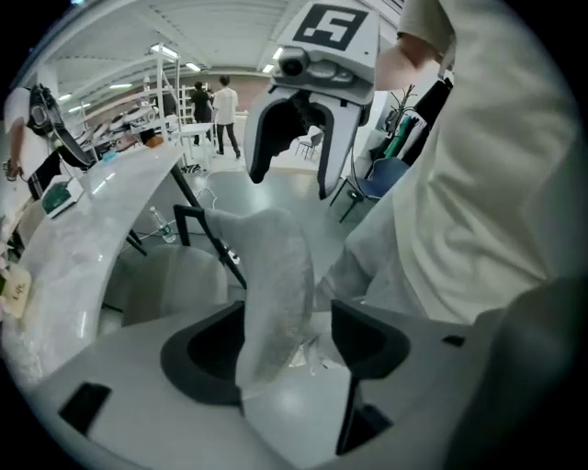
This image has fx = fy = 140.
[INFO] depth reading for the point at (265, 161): 0.5ft
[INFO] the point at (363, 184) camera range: 4.5ft
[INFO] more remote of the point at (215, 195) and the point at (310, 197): the point at (310, 197)
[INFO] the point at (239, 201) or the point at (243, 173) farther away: the point at (243, 173)
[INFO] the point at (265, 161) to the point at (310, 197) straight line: 5.5ft
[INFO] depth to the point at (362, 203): 6.4ft
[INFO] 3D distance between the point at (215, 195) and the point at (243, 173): 2.0ft
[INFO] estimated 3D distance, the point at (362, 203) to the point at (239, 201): 5.6ft
